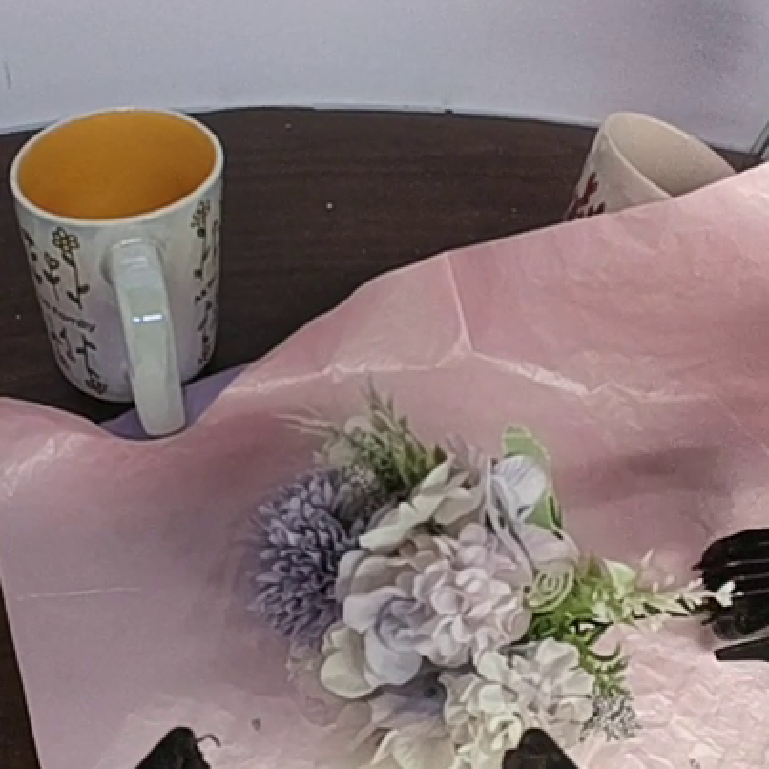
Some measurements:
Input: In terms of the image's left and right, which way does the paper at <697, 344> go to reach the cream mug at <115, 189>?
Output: left
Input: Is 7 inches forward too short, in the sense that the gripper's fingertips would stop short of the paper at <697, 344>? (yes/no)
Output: Yes.
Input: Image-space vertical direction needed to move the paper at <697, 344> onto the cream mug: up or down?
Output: up
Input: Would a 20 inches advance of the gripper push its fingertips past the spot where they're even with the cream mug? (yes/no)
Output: Yes.
